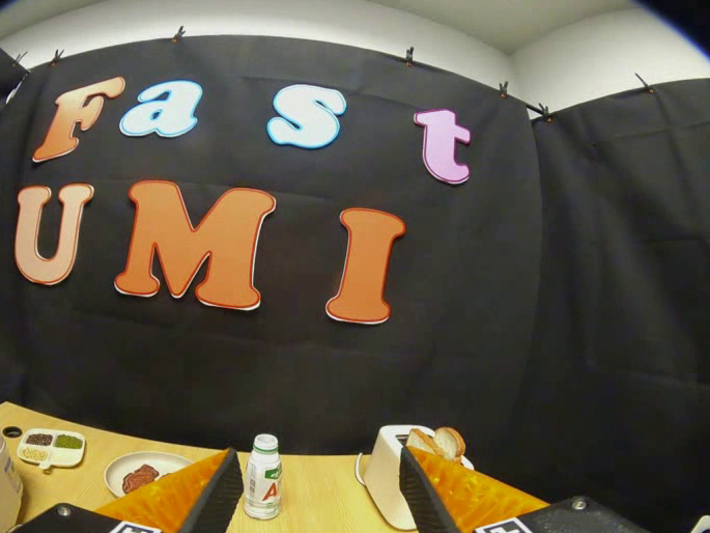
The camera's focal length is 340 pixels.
Measure the small bottle at (264,463) to the white toaster at (391,465), straight line. Roughly is fine.

Best guess: 9 inches.

Report the depth value at the white toaster at (391,465). Roughly is fine.

Roughly 18 inches from the viewpoint.

What depth would a depth sensor at the camera report for the small bottle at (264,463)? Roughly is fine.

Around 15 inches.

